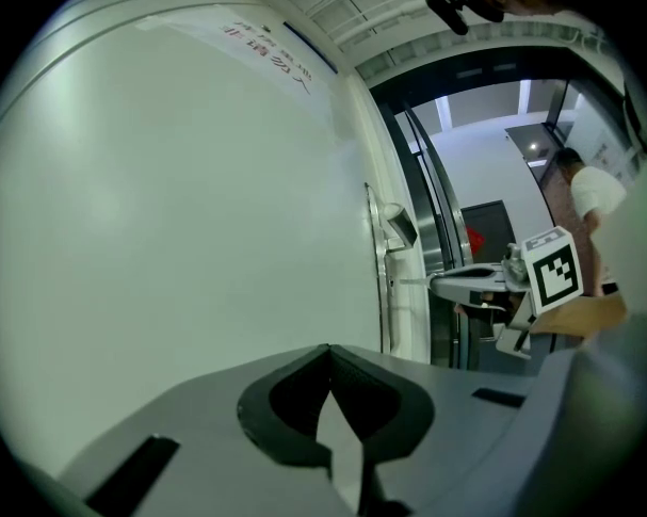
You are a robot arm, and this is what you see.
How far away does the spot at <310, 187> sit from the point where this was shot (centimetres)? 16.7 centimetres.
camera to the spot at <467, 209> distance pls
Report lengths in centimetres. 236.3 centimetres.
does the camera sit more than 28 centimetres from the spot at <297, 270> No.
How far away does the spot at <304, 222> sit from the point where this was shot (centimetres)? 15.1 centimetres.
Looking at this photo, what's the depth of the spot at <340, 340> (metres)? 0.160 metres.
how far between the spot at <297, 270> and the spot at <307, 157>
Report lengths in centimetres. 13.6 centimetres.
